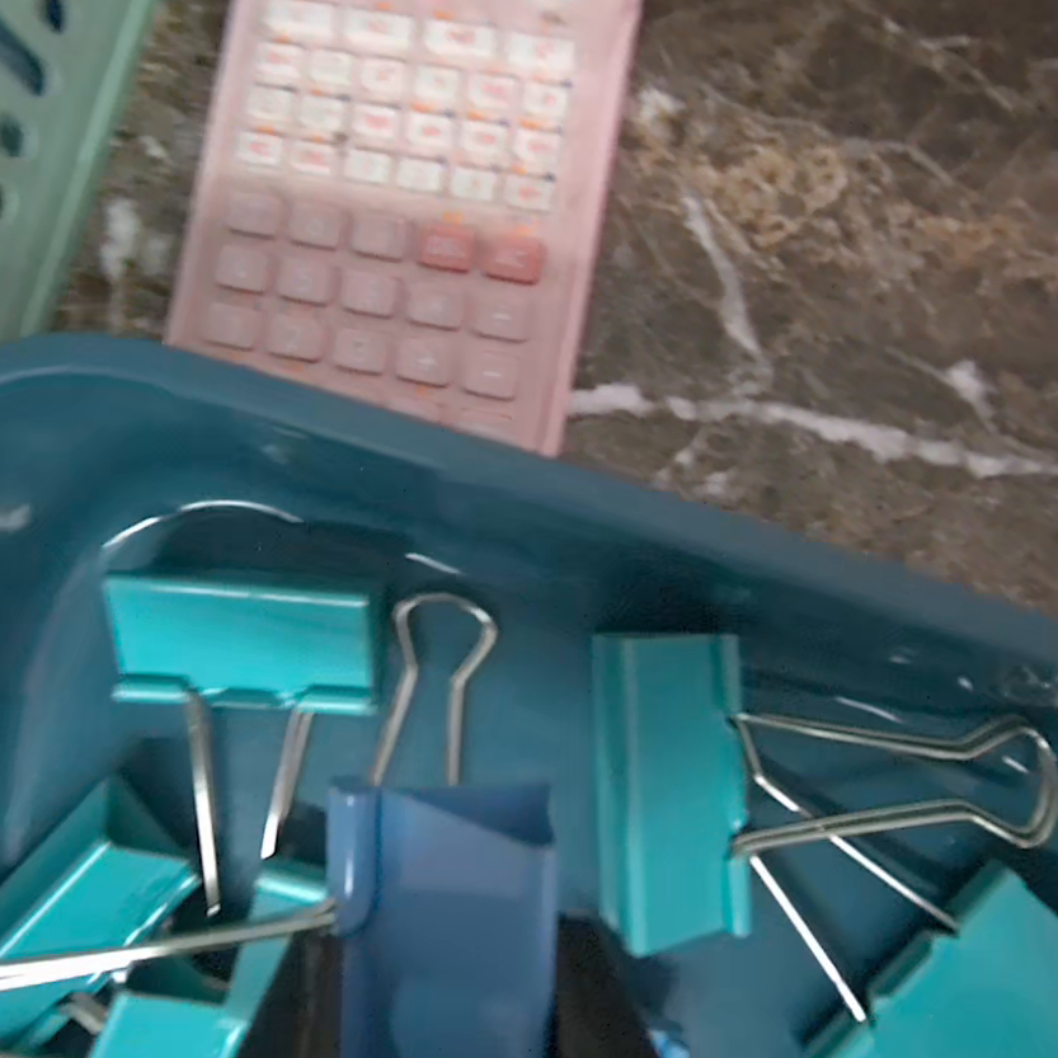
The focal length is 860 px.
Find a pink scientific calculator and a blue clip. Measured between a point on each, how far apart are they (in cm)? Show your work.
Pink scientific calculator: at (398, 214), depth ≈ 16.7 cm
Blue clip: at (668, 678), depth ≈ 15.5 cm
Difference across the image ≈ 9.6 cm
Depth difference = 16.7 - 15.5 = 1.2 cm
Total distance = √(difference across the image² + depth difference²) = √(9.6² + 1.2²) = 9.7 cm
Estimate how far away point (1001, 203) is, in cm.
17.1
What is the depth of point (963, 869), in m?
0.16
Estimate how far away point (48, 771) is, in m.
0.18
